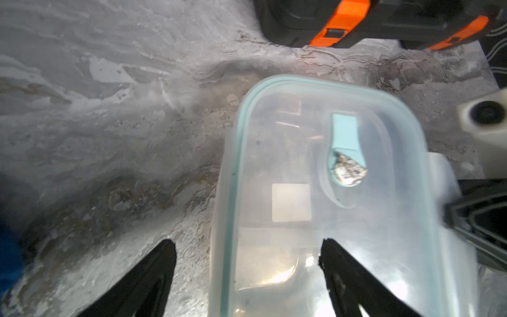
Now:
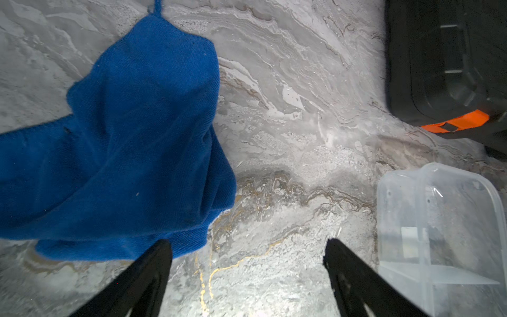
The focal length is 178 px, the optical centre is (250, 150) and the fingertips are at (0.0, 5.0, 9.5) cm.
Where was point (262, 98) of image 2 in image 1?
[54, 91]
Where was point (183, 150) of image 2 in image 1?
out of view
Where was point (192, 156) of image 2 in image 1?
out of view
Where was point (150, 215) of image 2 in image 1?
out of view
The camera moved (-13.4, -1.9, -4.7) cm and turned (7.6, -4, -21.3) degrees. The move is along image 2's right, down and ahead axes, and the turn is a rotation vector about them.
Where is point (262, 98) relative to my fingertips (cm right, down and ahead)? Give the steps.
Same point in image 1: (54, 91)
Lens distortion: small
With the camera's turn undone = (54, 91) rotated by (-7.6, 4, 21.3) degrees = (115, 62)
Shift in x = 115 − 262 = -147 px
Pixels from centre = 115 − 250 = -135 px
Depth = (focal length × move right − pixels from centre × move ahead) / shift = (178 × (-13.4) − (-135) × (-4.7)) / (-147) = (-2385.2 − 634.5) / (-147) = -3019.7 / (-147) = 20.5 cm
Right of the camera ≈ 1.4 cm
Down from the camera ≈ -5.6 cm
Offset = (right, down, depth) − fingertips = (1.4, -5.6, 20.5) − (0.0, 5.0, 9.5) = (1.4, -10.6, 11.0) cm
Between the fingers? no
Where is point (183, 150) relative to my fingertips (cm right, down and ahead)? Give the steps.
Same point in image 1: out of view, so can't triangulate
Depth by eye ≈ 15.4 cm
Right of the camera = (x − centre x) × depth / focal length = (183 − 250) × 15.4 / 178 = -5.8 cm
Down from the camera = (y − centre y) × depth / focal length = (150 − 150) × 15.4 / 178 = 0.0 cm
Offset = (right, down, depth) − fingertips = (-5.8, 0.0, 15.4) − (0.0, 5.0, 9.5) = (-5.8, -5.0, 5.9) cm
Between the fingers? no
